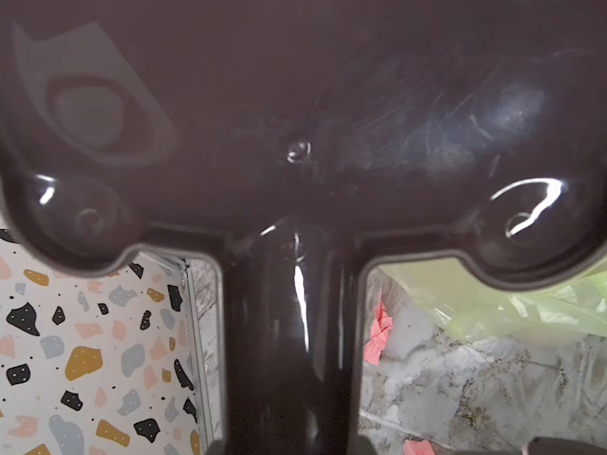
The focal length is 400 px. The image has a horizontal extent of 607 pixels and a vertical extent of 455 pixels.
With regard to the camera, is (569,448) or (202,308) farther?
(202,308)

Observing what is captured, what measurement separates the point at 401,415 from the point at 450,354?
3.19 inches

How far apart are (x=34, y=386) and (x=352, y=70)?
1.811 ft

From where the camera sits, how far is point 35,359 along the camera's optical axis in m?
0.48

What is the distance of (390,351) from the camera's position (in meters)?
0.47

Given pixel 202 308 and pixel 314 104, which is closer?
pixel 314 104

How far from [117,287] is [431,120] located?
26.61 inches

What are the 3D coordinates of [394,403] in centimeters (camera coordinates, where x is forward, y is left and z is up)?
(44.7, -10.0, -18.3)

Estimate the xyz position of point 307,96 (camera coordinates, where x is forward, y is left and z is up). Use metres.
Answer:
(0.075, 0.000, 0.023)

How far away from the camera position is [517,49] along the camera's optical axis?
75 mm

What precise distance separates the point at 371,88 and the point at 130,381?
619 millimetres

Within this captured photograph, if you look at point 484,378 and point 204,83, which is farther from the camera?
point 484,378

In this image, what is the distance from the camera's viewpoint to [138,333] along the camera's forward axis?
64.1cm

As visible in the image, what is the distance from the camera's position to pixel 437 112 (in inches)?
3.03

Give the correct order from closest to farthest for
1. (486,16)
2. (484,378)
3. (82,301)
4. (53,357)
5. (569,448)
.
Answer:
(486,16), (569,448), (484,378), (53,357), (82,301)

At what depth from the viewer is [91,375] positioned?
531 mm

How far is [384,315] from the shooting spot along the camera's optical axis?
494mm

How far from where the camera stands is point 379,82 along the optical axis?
7.6cm

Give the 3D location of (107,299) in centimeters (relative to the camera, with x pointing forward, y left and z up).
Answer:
(62.5, 31.6, -10.8)

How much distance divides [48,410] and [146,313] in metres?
0.23

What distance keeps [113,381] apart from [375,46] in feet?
1.99

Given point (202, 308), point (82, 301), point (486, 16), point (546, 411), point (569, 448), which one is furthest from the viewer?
point (202, 308)

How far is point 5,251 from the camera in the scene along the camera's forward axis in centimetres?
52.1
